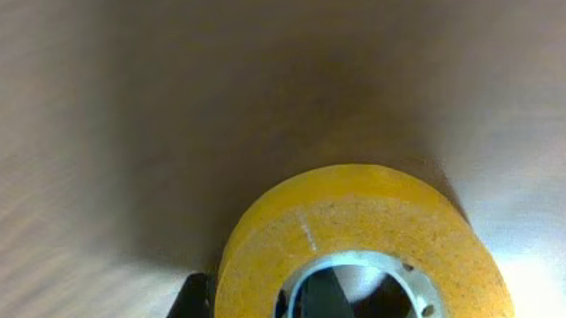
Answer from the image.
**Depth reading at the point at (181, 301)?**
80mm

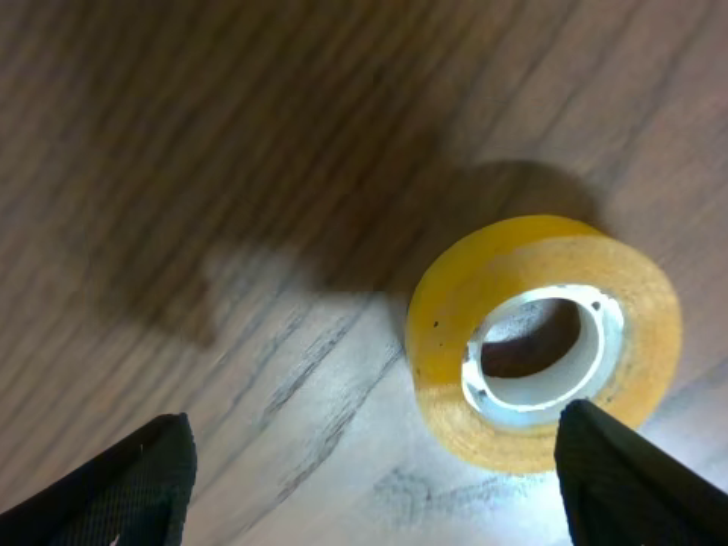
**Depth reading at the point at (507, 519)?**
135mm

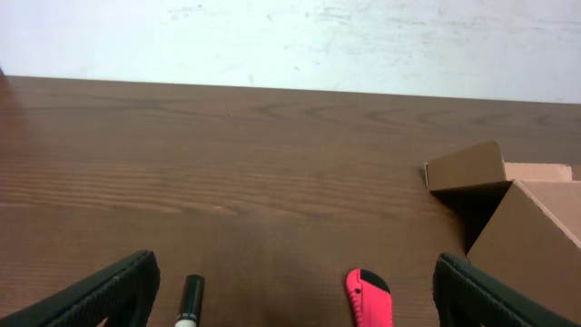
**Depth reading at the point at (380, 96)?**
592mm

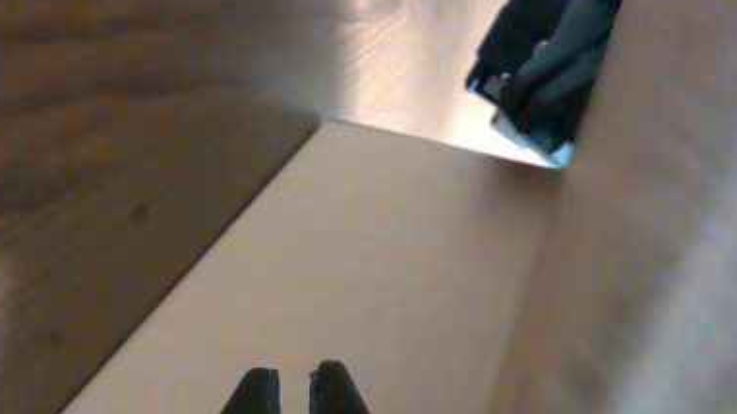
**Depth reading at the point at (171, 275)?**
194mm

